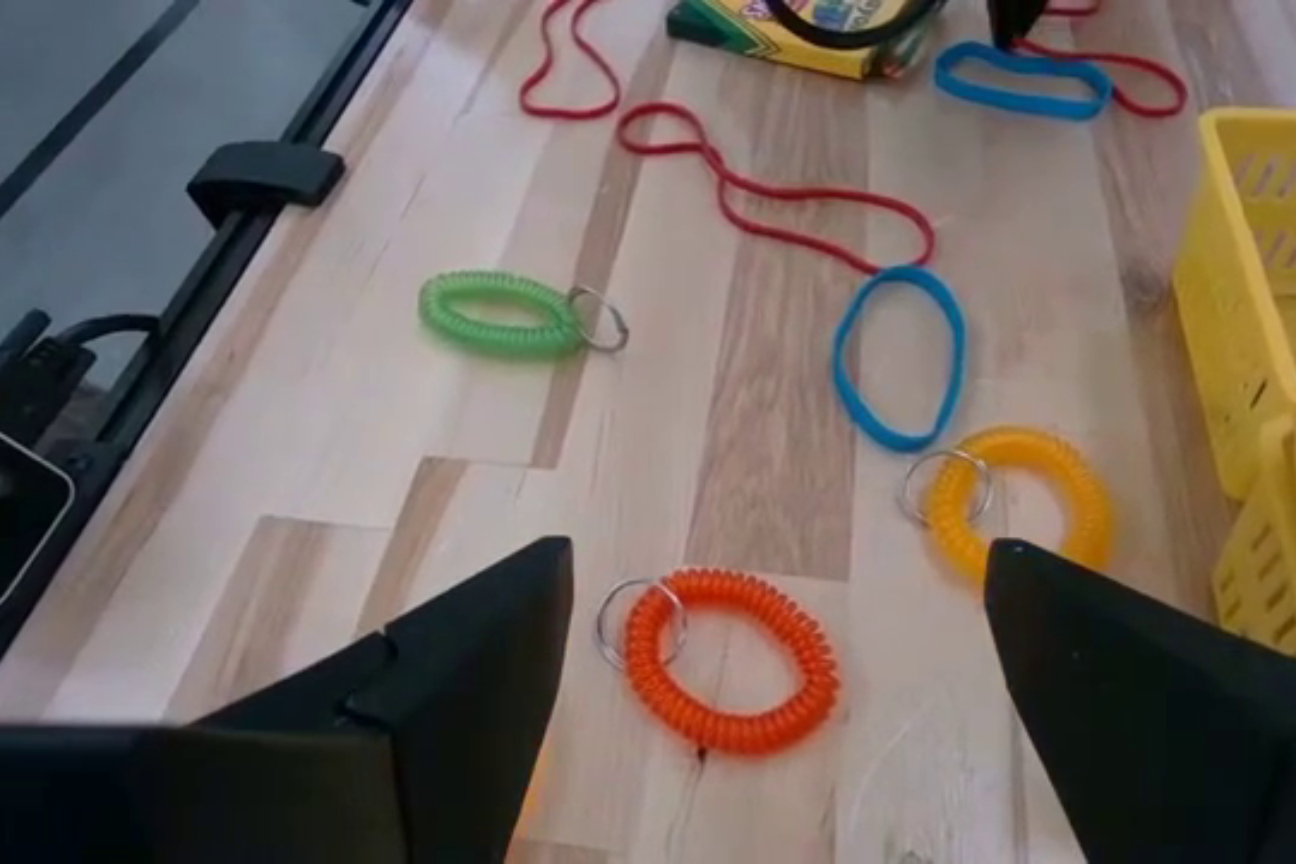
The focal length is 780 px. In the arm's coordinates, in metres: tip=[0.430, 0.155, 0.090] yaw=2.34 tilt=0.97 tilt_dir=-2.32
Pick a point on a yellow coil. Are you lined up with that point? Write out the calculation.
Yellow coil: pixel (1023, 507)
Going straight down, the gripper lands at: (776, 740)
Gap right in the picture ≈ 0.074 m
Gap up in the picture ≈ 0.063 m
Picture right, in the arm's axes = (cos(yaw), sin(yaw)) = (cos(2.34), sin(2.34)) = (-0.696, 0.718)
Picture up, in the arm's axes = (-sin(yaw), cos(yaw)) = (-0.718, -0.696)
Move = gap right * picture right + gap up * picture up = 0.074 * (-0.696, 0.718) + 0.063 * (-0.718, -0.696) = (-0.097, 0.009) m
Goal = tip + move = (0.430, 0.155) + (-0.097, 0.009) = (0.333, 0.164) m
Length of the move = sqrt((-0.097)^2 + 0.009^2) = 0.097 m
Lined up (within 0.02 m)? 0.097 >= 0.02, so no
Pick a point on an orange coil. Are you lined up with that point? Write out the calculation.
Orange coil: pixel (728, 661)
Going straight down, the gripper lands at: (776, 740)
Gap right in the picture ≈ -0.012 m
Gap up in the picture ≈ 0.021 m
Picture right, in the arm's axes = (cos(yaw), sin(yaw)) = (cos(2.34), sin(2.34)) = (-0.696, 0.718)
Picture up, in the arm's axes = (-sin(yaw), cos(yaw)) = (-0.718, -0.696)
Move = gap right * picture right + gap up * picture up = -0.012 * (-0.696, 0.718) + 0.021 * (-0.718, -0.696) = (-0.007, -0.023) m
Goal = tip + move = (0.430, 0.155) + (-0.007, -0.023) = (0.423, 0.132) m
Length of the move = sqrt((-0.007)^2 + (-0.023)^2) = 0.024 m
Lined up (within 0.02 m)? 0.024 >= 0.02, so no
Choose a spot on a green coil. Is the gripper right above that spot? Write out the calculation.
Green coil: pixel (510, 315)
Going straight down, the gripper lands at: (776, 740)
Gap right in the picture ≈ -0.086 m
Gap up in the picture ≈ 0.143 m
Picture right, in the arm's axes = (cos(yaw), sin(yaw)) = (cos(2.34), sin(2.34)) = (-0.696, 0.718)
Picture up, in the arm's axes = (-sin(yaw), cos(yaw)) = (-0.718, -0.696)
Move = gap right * picture right + gap up * picture up = -0.086 * (-0.696, 0.718) + 0.143 * (-0.718, -0.696) = (-0.043, -0.161) m
Goal = tip + move = (0.430, 0.155) + (-0.043, -0.161) = (0.387, -0.006) m
Length of the move = sqrt((-0.043)^2 + (-0.161)^2) = 0.167 m
Lined up (within 0.02 m)? 0.167 >= 0.02, so no
